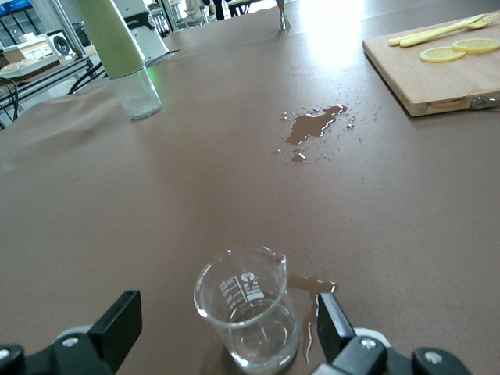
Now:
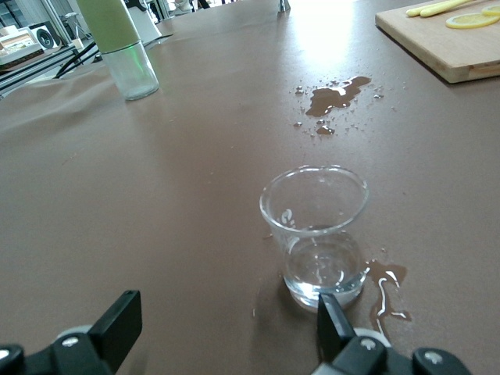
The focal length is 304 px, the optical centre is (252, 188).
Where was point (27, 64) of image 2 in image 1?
[44, 75]
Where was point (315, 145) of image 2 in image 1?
[287, 172]
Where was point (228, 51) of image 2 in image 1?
[227, 72]
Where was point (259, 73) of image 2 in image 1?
[252, 97]
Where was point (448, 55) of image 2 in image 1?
[413, 90]
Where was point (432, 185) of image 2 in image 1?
[374, 214]
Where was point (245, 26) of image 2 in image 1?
[247, 44]
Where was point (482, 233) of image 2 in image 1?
[402, 258]
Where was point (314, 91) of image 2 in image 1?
[296, 119]
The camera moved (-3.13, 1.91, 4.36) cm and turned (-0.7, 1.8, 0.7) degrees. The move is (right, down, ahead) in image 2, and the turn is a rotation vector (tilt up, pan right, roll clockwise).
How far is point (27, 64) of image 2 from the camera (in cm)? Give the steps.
In image 1: (44, 75)
Lens distortion: small
Without the rotation = (44, 75) rotated by (0.7, -1.8, -0.7) degrees = (27, 71)
Parallax in y = 71 - 64 = 7 px, too small to triangulate
Estimated depth ≈ 151.6 cm
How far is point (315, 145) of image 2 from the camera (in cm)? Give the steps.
In image 1: (287, 172)
Lens distortion: small
Without the rotation = (287, 172) rotated by (0.7, -1.8, -0.7) degrees = (277, 168)
Parallax in x = 277 - 315 = -38 px
Pixels from centre = 277 - 252 = 25 px
Depth = (focal length × move right - pixels from centre × move ahead) / parallax = (304 × (-3.13) - 25 × 4.36) / (-38) = (-951.52 - 109) / (-38) = -1060.52 / (-38) = 27.9 cm
